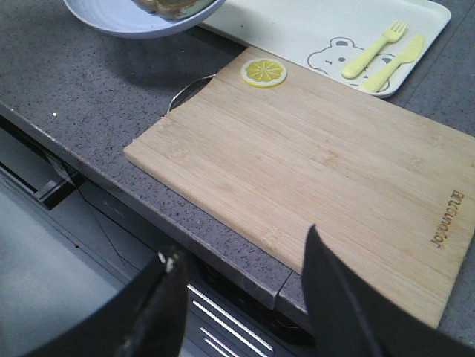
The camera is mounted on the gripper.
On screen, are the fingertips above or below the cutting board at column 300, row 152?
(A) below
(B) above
A

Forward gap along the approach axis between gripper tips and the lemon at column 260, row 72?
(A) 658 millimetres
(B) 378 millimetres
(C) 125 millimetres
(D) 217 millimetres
B

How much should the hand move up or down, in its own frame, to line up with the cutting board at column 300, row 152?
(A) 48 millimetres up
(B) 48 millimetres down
B

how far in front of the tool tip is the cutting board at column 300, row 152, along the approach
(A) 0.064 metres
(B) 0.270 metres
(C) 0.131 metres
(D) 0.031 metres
B

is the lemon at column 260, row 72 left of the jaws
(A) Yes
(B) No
B

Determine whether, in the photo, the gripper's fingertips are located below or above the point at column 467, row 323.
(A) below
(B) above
B

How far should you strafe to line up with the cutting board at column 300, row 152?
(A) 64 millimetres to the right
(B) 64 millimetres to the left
A

